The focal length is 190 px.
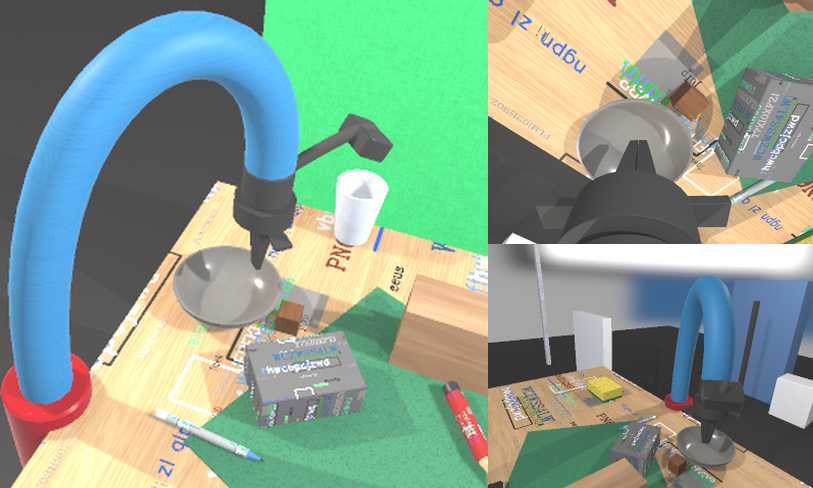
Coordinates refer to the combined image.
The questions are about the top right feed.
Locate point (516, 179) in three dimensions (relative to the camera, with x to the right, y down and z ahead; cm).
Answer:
(-88.2, 37.7, 125.3)

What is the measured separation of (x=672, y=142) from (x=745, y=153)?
8.0 cm

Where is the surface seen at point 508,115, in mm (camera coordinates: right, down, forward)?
(-172, -8, 227)

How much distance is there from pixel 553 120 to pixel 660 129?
13.1cm

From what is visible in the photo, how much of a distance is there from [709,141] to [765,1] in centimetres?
15.8

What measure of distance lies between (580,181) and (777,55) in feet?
4.30

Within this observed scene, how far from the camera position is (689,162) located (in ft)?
0.73

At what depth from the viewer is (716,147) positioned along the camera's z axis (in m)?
0.25

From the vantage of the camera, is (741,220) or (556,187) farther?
(556,187)

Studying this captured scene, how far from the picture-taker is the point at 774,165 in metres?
0.21

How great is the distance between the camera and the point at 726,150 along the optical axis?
0.730ft

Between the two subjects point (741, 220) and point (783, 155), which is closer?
point (783, 155)

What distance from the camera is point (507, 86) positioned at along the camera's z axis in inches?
8.25

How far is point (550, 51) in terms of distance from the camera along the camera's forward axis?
0.19 m

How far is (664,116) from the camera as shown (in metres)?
0.22

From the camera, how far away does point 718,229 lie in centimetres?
33.6
